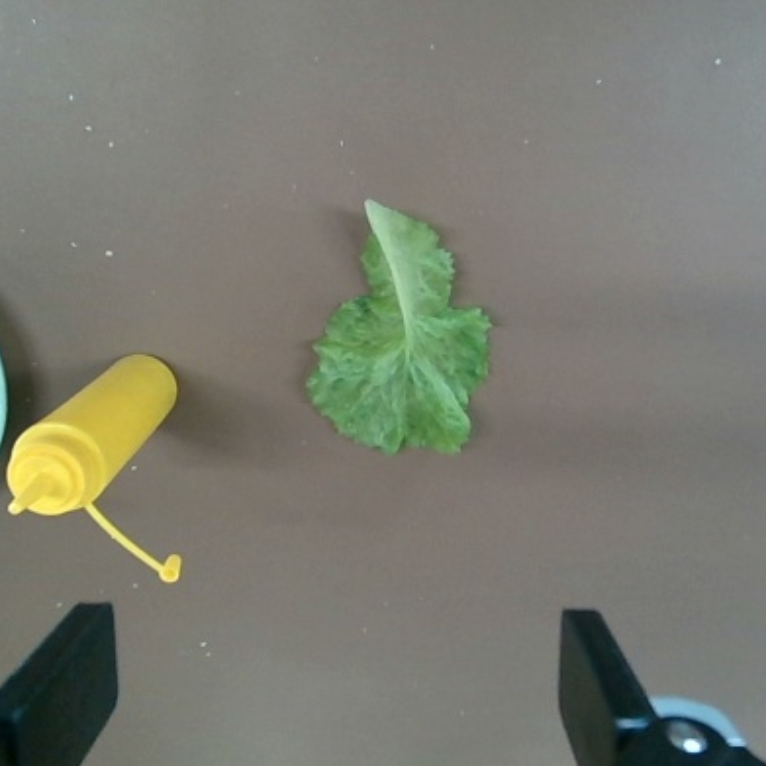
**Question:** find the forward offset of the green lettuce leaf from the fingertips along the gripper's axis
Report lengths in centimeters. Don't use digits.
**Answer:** thirty-two centimetres

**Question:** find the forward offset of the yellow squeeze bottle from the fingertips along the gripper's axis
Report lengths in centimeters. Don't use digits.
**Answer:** twenty centimetres

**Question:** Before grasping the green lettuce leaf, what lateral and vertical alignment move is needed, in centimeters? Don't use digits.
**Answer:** right by two centimetres, then up by two centimetres

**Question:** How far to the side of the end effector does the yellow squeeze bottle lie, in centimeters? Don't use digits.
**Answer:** left by fifteen centimetres

